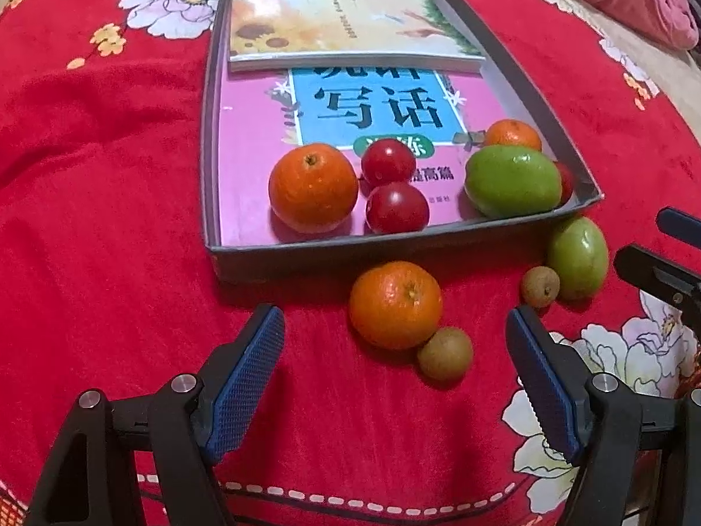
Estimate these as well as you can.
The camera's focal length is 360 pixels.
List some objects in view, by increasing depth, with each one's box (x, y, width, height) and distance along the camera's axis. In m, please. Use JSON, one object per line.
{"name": "orange fruit", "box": [348, 261, 95, 89], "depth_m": 0.143}
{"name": "orange fruit", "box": [268, 143, 91, 91], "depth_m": 0.144}
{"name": "brown round fruit", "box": [417, 327, 56, 56], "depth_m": 0.152}
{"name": "red round fruit", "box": [366, 183, 64, 51], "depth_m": 0.164}
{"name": "green oval fruit", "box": [464, 145, 98, 73], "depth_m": 0.178}
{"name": "red round fruit", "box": [361, 139, 55, 48], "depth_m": 0.179}
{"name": "brown round fruit", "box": [520, 266, 40, 43], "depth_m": 0.184}
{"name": "green oval fruit", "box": [547, 216, 62, 85], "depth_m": 0.186}
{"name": "orange fruit", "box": [484, 119, 59, 33], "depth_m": 0.213}

